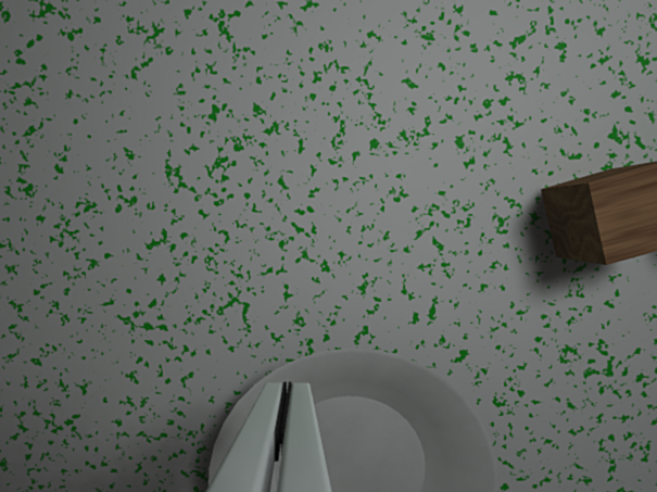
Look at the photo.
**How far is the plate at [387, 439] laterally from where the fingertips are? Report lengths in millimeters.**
It's 56mm right.

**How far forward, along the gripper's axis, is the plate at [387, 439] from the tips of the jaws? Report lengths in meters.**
The plate at [387, 439] is 0.089m ahead.

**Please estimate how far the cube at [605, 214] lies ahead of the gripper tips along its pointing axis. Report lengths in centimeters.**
5.1cm more.

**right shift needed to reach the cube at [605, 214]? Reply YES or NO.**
YES

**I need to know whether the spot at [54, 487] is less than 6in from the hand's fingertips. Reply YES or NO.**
NO

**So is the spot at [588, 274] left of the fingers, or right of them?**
The answer is right.

